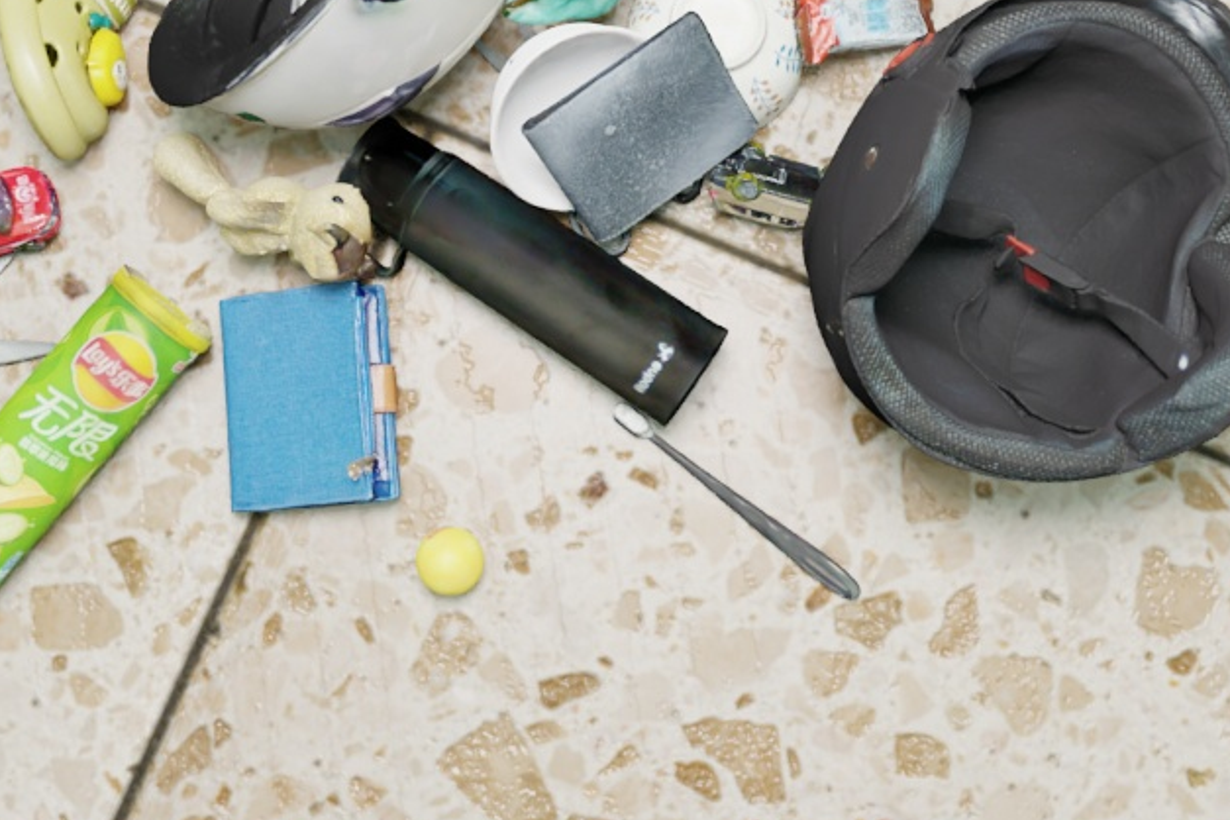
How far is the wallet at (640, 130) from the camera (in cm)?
103.7
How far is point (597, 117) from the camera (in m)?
1.095
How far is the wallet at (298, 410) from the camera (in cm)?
107.8
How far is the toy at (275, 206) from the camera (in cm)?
106.8
